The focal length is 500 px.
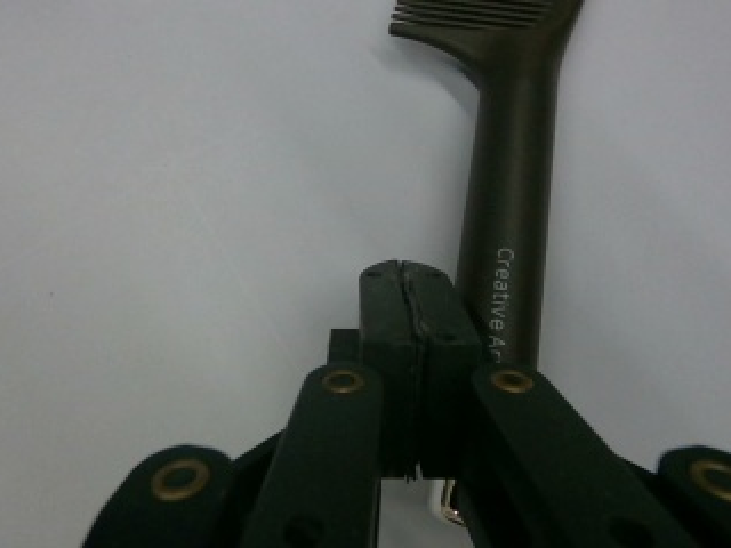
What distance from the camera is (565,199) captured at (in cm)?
12.6

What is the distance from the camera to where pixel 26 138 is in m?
0.133

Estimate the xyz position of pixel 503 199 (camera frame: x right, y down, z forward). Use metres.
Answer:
(0.031, -0.017, 0.111)

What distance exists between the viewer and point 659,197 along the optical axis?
0.126m

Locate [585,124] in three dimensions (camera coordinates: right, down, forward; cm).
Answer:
(5.9, -4.0, 13.2)

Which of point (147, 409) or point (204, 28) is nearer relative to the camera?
point (147, 409)

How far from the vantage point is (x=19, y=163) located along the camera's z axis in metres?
0.131

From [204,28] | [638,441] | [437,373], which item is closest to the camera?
[437,373]

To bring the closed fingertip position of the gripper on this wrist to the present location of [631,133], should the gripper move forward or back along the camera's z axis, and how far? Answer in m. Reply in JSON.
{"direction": "forward", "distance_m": 0.019}

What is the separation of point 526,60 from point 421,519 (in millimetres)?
105

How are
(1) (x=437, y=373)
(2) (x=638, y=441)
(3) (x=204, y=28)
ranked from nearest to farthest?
(1) (x=437, y=373) < (2) (x=638, y=441) < (3) (x=204, y=28)

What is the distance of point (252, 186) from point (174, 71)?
1.69 inches

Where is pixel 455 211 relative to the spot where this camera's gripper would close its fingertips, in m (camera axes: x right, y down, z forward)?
(0.016, -0.022, 0.013)

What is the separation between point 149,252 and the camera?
0.124 meters

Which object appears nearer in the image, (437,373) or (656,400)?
(437,373)

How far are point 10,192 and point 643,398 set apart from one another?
0.165 meters

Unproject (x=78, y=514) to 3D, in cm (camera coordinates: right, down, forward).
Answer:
(-6.3, 5.3, 10.8)

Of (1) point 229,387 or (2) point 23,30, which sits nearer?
(1) point 229,387

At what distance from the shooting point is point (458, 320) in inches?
3.13

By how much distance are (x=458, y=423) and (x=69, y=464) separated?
0.298 ft

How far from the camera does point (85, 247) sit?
124mm

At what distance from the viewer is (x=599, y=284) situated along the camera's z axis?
120mm

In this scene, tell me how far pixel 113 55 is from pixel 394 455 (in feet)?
0.441

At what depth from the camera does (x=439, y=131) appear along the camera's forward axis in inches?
5.19

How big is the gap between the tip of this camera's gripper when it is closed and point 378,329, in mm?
36

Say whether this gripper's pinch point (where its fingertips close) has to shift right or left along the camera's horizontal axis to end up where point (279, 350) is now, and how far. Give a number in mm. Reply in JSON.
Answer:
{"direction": "left", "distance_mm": 27}
